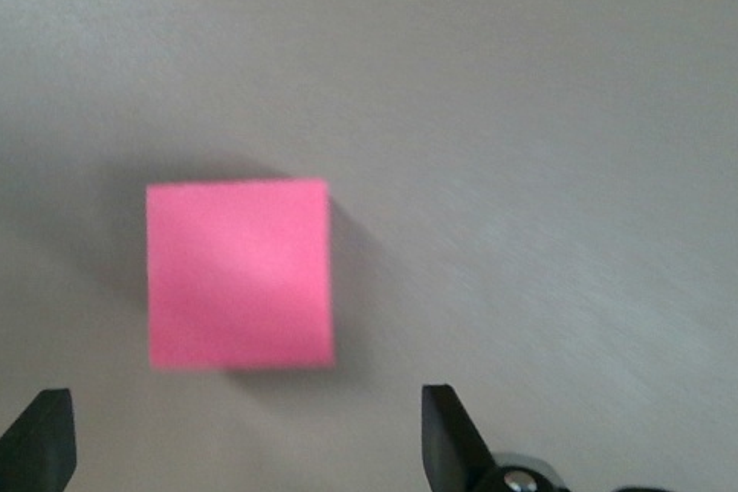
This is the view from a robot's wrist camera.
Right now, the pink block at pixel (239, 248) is 50 millimetres from the gripper tips.
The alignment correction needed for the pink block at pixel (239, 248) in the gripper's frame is 5 millimetres to the left and 34 millimetres up.
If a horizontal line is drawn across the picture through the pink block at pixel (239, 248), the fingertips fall below it.
